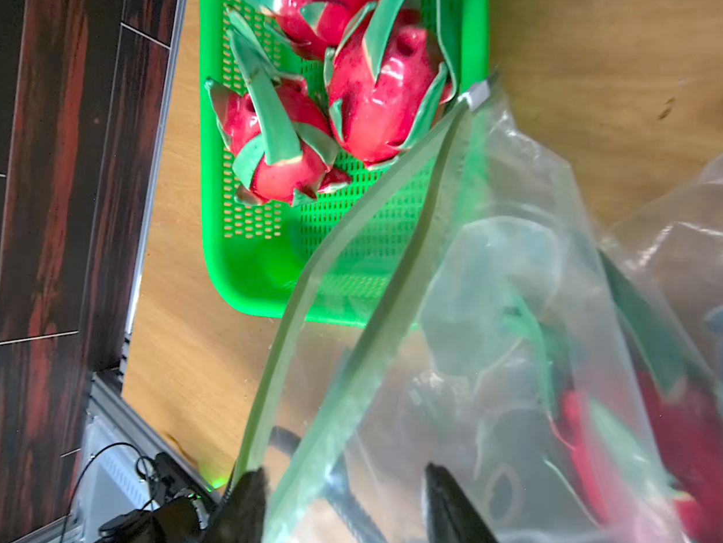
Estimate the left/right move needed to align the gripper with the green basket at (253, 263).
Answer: Left by 85 millimetres.
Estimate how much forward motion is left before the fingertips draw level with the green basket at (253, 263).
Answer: 296 millimetres.
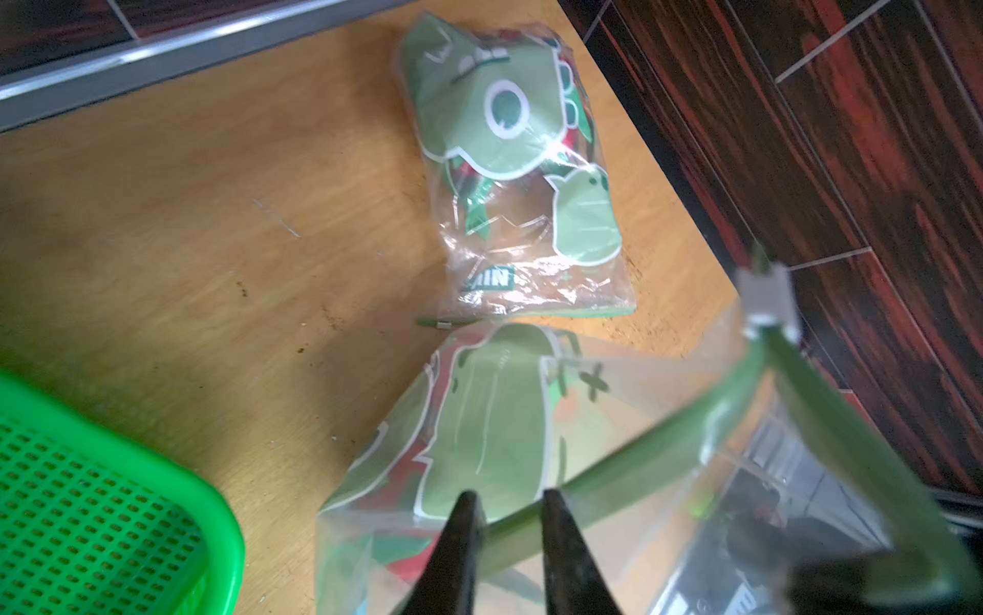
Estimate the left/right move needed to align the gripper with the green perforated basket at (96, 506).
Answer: Left by 288 millimetres.
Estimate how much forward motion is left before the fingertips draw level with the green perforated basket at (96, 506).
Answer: 97 millimetres.
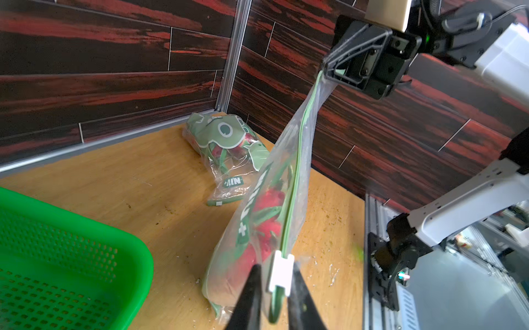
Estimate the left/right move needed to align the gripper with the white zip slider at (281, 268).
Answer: Right by 5 millimetres.
